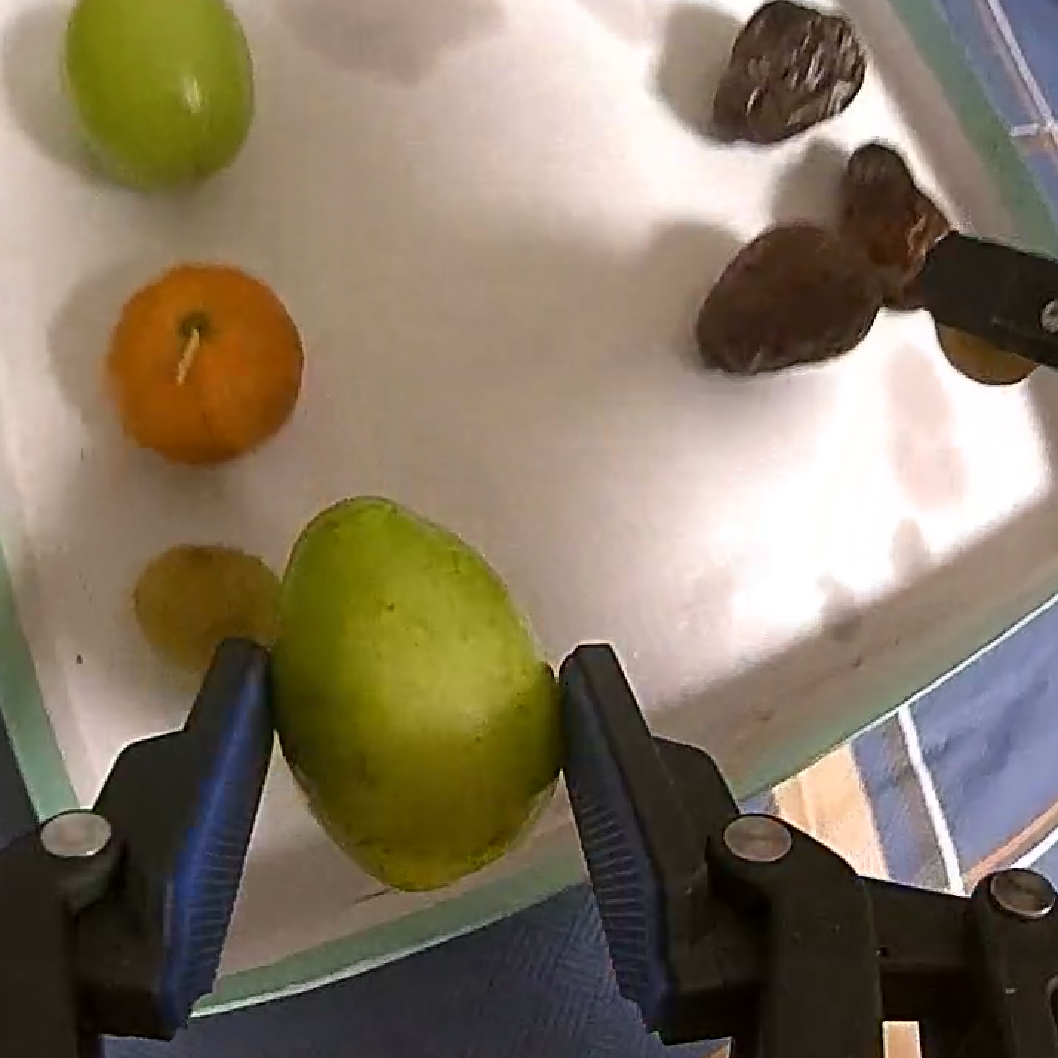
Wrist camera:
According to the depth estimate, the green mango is 103 mm from the camera.
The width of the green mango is 35 mm.
